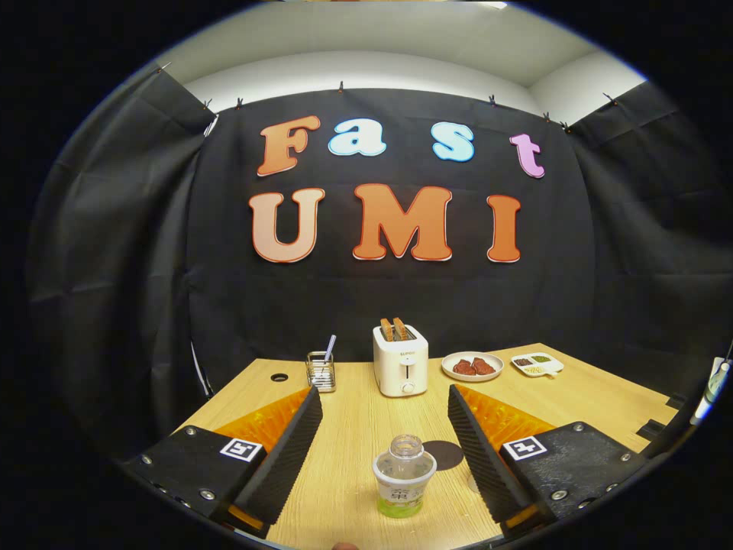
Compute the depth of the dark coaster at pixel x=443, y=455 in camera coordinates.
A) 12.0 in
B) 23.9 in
A
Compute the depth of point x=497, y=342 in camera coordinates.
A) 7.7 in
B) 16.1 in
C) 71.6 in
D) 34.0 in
D
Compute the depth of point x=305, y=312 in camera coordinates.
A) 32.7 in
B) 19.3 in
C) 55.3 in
A
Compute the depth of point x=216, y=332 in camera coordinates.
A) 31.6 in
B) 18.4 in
A
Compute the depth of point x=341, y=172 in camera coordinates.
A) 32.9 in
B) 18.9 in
A
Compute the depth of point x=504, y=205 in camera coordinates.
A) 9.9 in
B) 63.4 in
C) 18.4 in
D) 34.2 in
D
